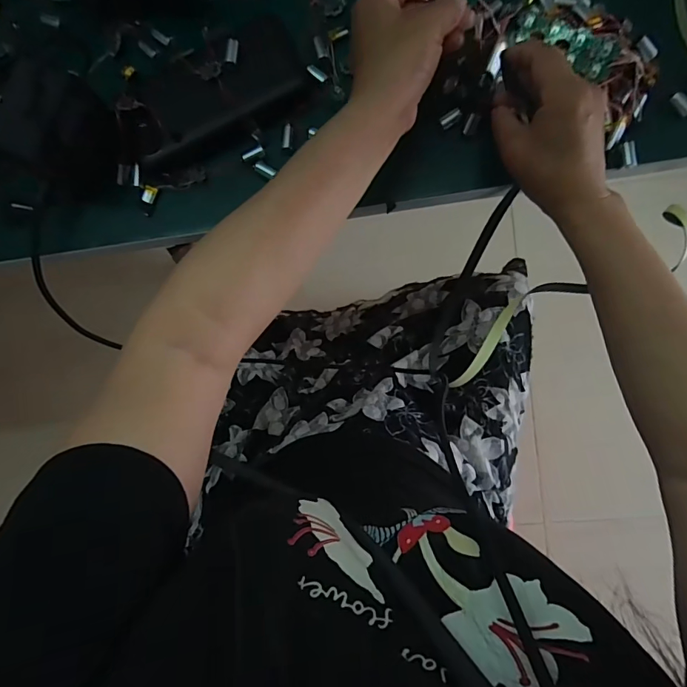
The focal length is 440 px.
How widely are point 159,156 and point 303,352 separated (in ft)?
1.304

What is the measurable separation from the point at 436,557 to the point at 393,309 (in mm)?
544

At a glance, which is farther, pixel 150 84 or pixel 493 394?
pixel 493 394

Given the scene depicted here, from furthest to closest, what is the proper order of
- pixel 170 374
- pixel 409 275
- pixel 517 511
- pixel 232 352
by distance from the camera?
pixel 517 511 > pixel 409 275 > pixel 232 352 > pixel 170 374

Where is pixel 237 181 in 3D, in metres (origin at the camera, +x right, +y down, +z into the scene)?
(-0.092, -0.141, 0.384)

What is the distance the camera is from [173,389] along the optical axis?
0.805 ft

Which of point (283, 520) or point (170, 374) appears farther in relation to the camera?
point (170, 374)

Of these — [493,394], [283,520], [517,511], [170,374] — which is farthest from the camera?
[517,511]

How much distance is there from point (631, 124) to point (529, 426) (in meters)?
0.826

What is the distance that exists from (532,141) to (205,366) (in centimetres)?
26.1

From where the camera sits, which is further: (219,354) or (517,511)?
(517,511)

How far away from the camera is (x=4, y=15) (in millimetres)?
397

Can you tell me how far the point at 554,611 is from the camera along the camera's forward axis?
20.0cm

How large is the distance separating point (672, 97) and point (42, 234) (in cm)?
52.2

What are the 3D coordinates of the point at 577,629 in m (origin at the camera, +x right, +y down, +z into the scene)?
(0.102, 0.125, 0.193)

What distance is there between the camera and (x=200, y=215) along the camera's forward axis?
392mm

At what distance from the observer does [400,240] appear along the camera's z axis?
34.13 inches

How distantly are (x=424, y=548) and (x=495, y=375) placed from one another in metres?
0.358

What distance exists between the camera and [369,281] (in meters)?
0.881

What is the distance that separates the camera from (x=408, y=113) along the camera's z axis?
290mm

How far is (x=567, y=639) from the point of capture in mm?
188

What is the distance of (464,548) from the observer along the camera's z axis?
0.235 m

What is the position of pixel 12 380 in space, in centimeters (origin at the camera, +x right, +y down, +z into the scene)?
(-104.6, 11.8, 140.4)
